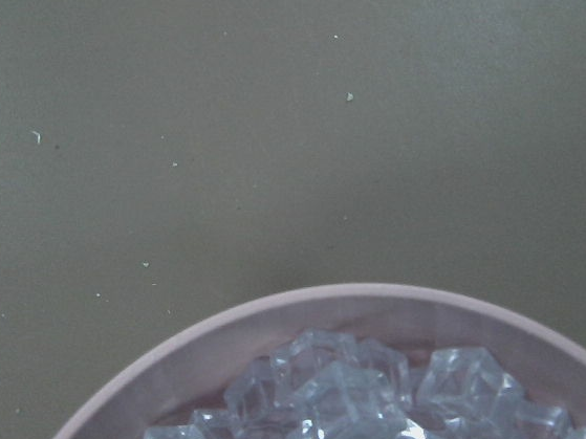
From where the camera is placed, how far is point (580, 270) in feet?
0.74

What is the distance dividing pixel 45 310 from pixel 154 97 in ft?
0.38

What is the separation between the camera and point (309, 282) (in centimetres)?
22.6

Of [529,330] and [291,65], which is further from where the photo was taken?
[291,65]

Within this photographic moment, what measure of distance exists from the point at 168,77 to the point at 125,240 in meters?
0.09

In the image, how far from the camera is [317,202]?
0.23m

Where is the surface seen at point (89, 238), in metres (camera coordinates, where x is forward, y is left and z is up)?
(0.232, 0.096, -0.009)

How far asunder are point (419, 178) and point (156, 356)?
145 mm

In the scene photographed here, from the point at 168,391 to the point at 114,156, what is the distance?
0.12 meters

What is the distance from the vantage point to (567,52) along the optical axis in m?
0.25

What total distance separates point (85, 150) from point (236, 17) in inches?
4.08

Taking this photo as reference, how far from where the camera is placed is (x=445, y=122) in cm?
24.4

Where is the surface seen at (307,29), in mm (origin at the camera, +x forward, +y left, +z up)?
(257, -8, 99)

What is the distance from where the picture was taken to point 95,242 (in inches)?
9.13

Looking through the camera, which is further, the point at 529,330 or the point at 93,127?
the point at 93,127

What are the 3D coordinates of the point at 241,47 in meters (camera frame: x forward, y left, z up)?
(0.255, 0.027, 0.089)

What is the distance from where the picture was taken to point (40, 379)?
0.713ft

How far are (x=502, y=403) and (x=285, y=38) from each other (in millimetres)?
198

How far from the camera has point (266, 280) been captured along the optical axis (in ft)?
0.74

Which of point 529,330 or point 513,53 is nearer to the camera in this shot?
point 529,330

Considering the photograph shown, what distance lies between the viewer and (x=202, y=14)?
26.0cm
